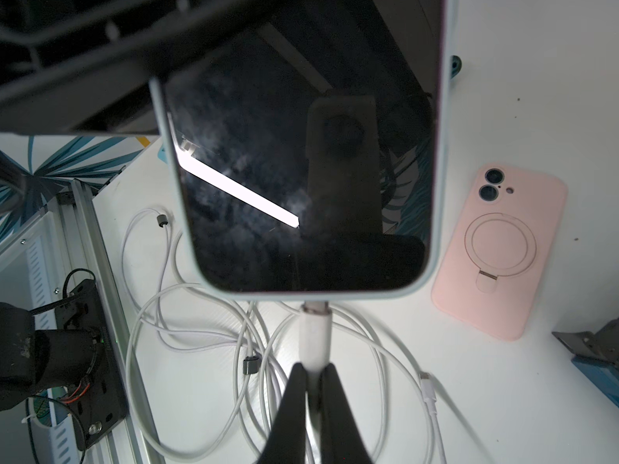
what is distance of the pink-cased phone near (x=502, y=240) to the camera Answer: 0.250m.
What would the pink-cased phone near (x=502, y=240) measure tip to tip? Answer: 0.154m.
